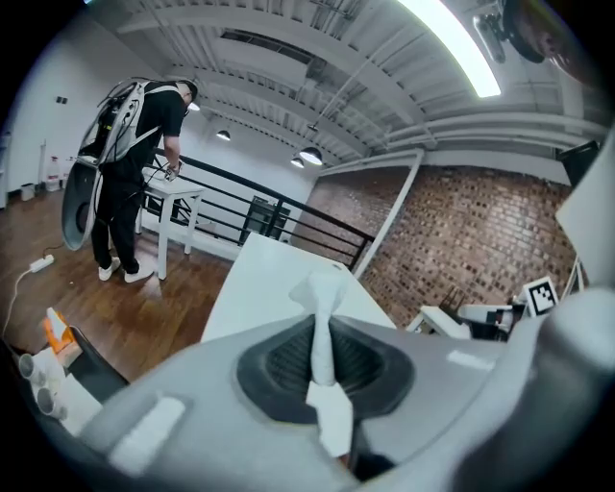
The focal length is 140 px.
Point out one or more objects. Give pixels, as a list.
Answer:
- twisted white tissue (324, 308)

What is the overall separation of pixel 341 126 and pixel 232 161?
4.20 meters

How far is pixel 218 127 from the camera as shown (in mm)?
3938

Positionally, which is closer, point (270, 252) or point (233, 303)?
point (233, 303)

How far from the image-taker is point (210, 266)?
137.2 centimetres

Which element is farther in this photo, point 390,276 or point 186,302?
point 390,276

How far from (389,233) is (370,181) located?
1.41m

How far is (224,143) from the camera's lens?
425.5 cm

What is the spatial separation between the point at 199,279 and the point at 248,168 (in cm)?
514.5

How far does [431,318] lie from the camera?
731 millimetres

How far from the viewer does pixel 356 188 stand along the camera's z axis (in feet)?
10.28

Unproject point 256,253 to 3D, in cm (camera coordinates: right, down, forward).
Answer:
(-22.2, 3.5, 53.8)

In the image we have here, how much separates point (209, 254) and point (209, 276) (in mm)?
419

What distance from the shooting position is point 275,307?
341mm

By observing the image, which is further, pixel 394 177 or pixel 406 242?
pixel 394 177

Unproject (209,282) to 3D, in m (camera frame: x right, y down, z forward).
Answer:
(-0.983, 0.361, 1.183)

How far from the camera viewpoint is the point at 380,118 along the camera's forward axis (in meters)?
1.86

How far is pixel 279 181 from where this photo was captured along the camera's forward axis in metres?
5.39
